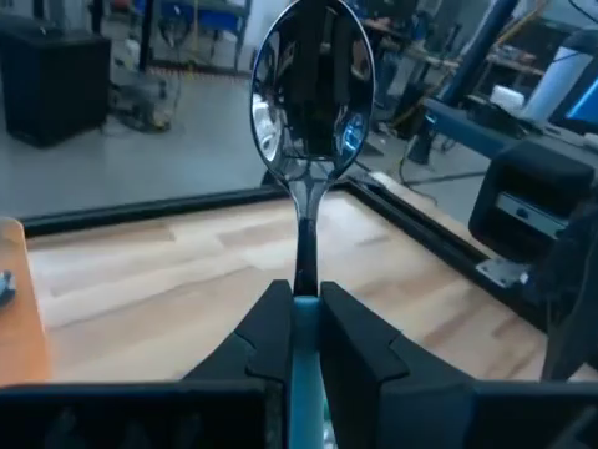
What's the camera's distance to the point at <143, 190> (cm)? Reply in plain English.

It's about 212 centimetres away.

The point at <263, 358> — depth (cm)? Reply in plain English.

It's about 6 centimetres away.

How far from the camera would you say the point at <385, 55> is (cm)? Reply in plain English.

About 463 centimetres from the camera.

Is the point at <166, 116> or the point at <309, 344> the nearer one? Reply in plain English.

The point at <309, 344> sits closer.

Quick sanity check: the point at <214, 79> more than 700 centimetres out from the camera? Reply YES or NO.

NO.

Find the distance between the point at <261, 357> and the camera. Report lengths in cm. Reply in plain English.

Around 6 centimetres.

